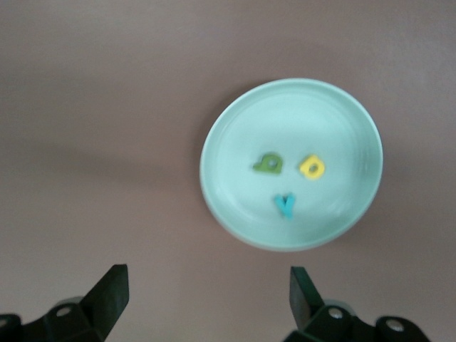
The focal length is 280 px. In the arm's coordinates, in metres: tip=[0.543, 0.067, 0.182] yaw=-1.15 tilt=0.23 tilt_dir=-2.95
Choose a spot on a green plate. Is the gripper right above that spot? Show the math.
Green plate: pixel (335, 121)
Where the gripper would land: (226, 174)
Gap right in the picture ~ 0.120 m
Gap up in the picture ~ 0.062 m
Picture right, in the arm's axes = (cos(yaw), sin(yaw)) = (cos(-1.15), sin(-1.15)) = (0.408, -0.913)
Picture up, in the arm's axes = (-sin(yaw), cos(yaw)) = (0.913, 0.408)
Move = gap right * picture right + gap up * picture up = 0.120 * (0.408, -0.913) + 0.062 * (0.913, 0.408) = (0.106, -0.084) m
New position = tip + move = (0.543, 0.067) + (0.106, -0.084) = (0.649, -0.017) m
Distance to move = sqrt(0.106**2 + (-0.084)**2) = 0.135 m
Lined up (within 0.02 m)? 0.135 >= 0.02, so no
